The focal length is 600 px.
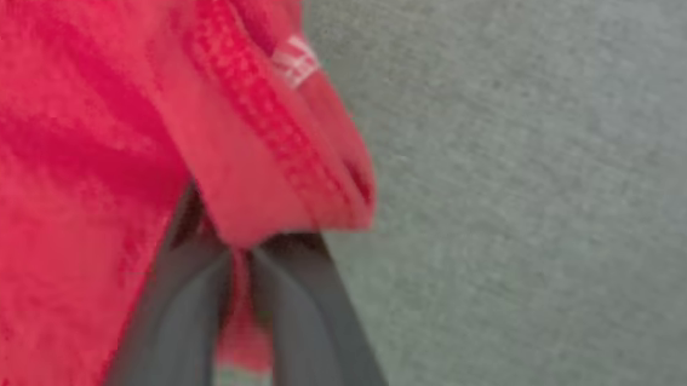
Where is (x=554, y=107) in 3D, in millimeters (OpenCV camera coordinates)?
(52, -22, 159)

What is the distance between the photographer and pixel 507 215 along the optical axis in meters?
0.156

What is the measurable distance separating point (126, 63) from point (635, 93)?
0.128 meters

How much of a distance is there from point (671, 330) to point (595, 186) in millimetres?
41

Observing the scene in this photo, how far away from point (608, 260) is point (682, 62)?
5.6 cm

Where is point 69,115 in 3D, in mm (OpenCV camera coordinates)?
(-60, -17, 122)

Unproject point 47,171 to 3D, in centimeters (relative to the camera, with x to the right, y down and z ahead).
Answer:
(-6.5, -0.4, 12.2)

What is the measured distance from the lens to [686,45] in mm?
168

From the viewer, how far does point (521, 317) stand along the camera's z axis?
0.520 feet

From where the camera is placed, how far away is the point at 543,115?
0.158 m

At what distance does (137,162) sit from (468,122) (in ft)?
0.267

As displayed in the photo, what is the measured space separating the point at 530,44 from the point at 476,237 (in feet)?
0.167

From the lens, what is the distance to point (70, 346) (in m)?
0.127

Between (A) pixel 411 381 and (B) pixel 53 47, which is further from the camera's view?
(A) pixel 411 381

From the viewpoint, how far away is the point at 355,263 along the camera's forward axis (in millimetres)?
148

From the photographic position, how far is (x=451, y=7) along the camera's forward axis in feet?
0.497

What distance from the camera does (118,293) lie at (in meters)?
0.128

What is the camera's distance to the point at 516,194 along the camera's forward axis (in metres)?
0.157

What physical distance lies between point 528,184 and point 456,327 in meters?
0.039

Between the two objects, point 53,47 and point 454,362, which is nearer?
point 53,47
